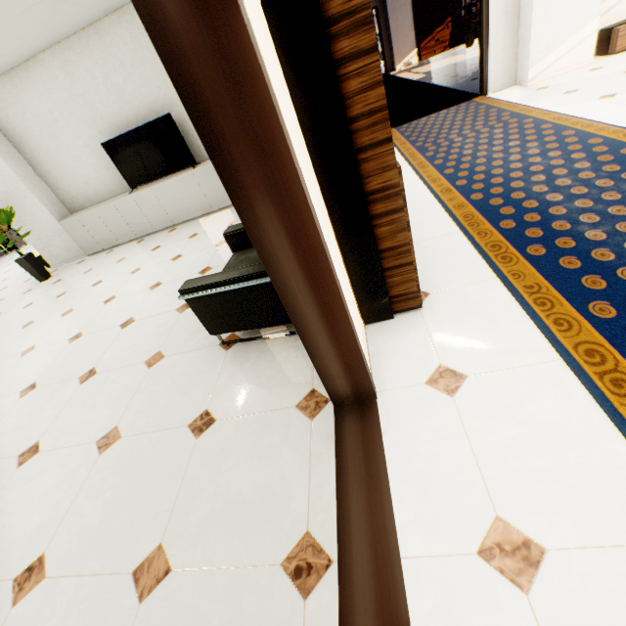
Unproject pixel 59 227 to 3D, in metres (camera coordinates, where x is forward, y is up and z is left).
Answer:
(6.33, 1.73, 5.13)

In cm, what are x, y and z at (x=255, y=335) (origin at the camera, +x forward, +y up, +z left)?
(253, -19, 46)

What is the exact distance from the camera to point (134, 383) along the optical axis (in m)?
2.58

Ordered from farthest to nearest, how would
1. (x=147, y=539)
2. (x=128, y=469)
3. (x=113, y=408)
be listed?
(x=113, y=408)
(x=128, y=469)
(x=147, y=539)

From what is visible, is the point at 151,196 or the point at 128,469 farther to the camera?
the point at 151,196

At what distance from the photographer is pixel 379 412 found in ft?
5.42

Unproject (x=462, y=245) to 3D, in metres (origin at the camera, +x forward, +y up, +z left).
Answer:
(2.53, 0.54, -1.21)

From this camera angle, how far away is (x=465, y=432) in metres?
1.43

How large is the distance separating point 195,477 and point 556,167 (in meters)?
3.94

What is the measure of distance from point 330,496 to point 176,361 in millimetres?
1772

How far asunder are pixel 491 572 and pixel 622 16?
27.5ft

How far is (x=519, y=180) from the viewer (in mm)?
3012

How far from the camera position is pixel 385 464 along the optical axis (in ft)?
4.72

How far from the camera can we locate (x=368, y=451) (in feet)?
4.95

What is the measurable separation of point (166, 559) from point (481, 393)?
168 cm

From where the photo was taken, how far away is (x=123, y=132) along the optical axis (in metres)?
5.58

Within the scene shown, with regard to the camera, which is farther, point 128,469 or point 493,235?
point 493,235

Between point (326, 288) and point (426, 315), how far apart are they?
3.51ft

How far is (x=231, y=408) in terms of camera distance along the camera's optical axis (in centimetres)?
202

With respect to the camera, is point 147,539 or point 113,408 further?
point 113,408

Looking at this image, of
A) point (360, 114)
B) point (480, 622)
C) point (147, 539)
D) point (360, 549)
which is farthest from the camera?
point (147, 539)

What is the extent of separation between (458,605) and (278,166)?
5.05ft

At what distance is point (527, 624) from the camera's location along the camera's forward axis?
3.12 feet
